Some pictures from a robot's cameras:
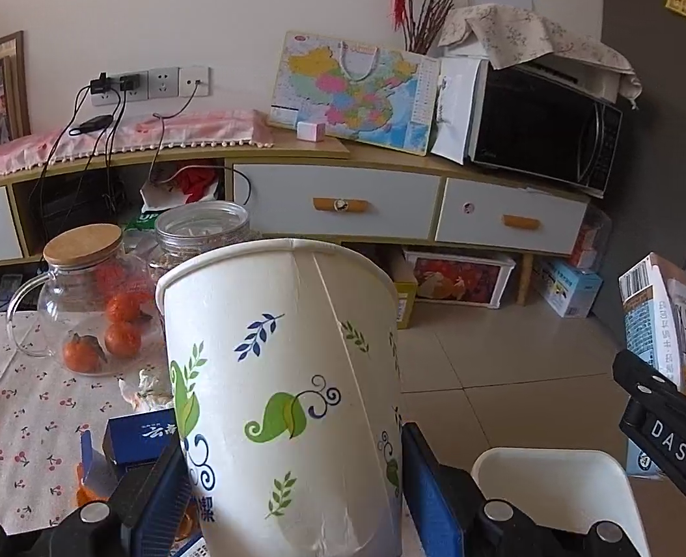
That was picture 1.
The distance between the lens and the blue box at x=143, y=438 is 23 cm.
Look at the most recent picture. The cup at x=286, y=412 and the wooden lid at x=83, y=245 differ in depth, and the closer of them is the cup.
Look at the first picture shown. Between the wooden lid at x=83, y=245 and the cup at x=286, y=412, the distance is 34 cm.
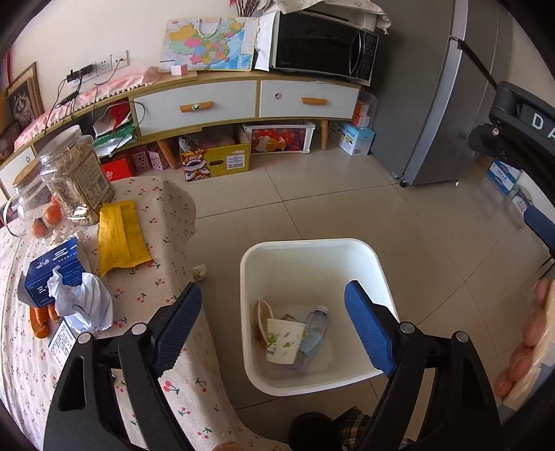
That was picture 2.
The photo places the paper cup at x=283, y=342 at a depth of 35 cm.
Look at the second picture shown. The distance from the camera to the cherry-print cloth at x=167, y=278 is 23 cm.
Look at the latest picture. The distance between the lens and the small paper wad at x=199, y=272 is 55 cm.
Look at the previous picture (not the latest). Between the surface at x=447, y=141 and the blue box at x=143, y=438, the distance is 93 cm.
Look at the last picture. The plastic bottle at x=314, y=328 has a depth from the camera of 46 cm.
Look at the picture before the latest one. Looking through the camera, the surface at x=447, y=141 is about 94 cm away.
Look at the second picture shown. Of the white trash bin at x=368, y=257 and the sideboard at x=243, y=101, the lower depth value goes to the white trash bin.
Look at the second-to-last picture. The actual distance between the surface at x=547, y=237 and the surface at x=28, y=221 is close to 138 cm.
